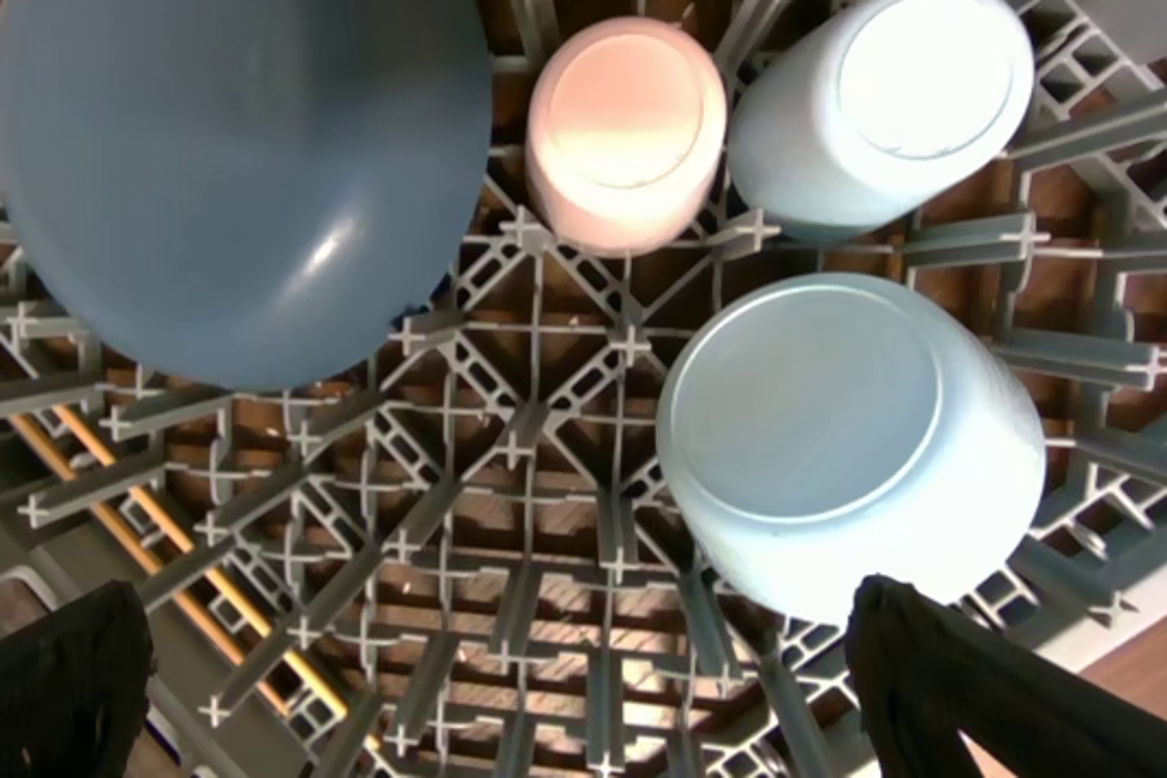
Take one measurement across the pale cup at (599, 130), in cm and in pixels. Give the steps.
True size ≈ 5.7 cm
Edge pixels: (529, 113), (718, 160)
Apparent size = √((718 − 529)² + (160 − 113)²) = 195 px
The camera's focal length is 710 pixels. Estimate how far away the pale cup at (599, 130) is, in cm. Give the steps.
Distance from the camera = focal length × true size / apparent size = 710 × 5.7 / 195 = 20.8 cm
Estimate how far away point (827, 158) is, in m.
0.205
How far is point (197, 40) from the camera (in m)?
0.218
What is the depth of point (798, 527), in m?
0.204
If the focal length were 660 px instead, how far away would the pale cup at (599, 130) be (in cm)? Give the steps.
Distance from the camera = focal length × true size / apparent size = 660 × 5.7 / 195 = 19.3 cm
